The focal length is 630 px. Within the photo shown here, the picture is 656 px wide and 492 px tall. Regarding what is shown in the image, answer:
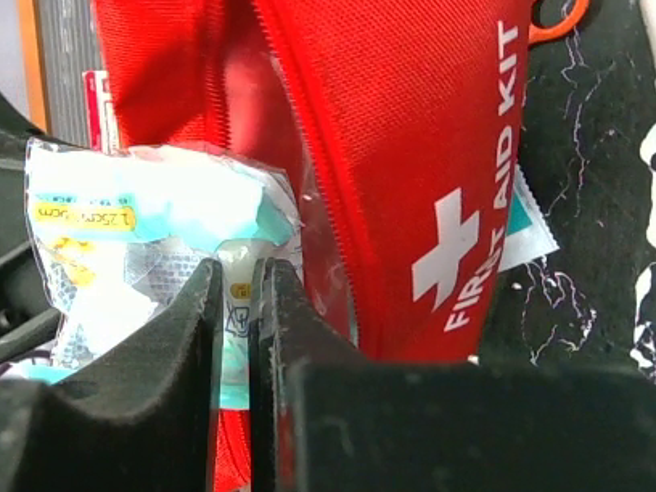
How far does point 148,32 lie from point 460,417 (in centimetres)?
13.3

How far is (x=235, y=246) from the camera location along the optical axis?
0.462 ft

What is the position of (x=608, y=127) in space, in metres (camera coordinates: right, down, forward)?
(0.100, -0.043, 0.231)

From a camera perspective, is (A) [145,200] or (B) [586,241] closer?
(A) [145,200]

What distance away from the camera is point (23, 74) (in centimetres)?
58.8

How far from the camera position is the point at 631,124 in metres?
0.23

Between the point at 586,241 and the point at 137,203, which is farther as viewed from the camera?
the point at 586,241

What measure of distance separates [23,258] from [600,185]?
20.0cm

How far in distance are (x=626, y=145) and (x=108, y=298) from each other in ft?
0.60

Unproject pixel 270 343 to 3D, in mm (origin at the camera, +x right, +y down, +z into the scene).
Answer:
(-9, 15, 97)

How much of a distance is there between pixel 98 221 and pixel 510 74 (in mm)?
115

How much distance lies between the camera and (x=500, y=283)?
274 mm

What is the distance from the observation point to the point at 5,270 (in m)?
0.19

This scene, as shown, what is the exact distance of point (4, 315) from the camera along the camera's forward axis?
18.6 cm

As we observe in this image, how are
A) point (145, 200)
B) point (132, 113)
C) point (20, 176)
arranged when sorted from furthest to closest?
1. point (20, 176)
2. point (132, 113)
3. point (145, 200)

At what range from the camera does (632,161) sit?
228 mm

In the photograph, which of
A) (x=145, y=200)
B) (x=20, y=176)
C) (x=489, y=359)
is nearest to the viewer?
(x=145, y=200)

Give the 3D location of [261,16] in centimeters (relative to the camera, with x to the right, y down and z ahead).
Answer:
(-1.4, -4.8, 13.0)

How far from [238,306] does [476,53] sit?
0.09 meters

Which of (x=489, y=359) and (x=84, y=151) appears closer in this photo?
(x=84, y=151)

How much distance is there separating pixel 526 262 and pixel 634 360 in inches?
2.03

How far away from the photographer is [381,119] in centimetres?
14.4

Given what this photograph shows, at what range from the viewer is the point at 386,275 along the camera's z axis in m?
0.16
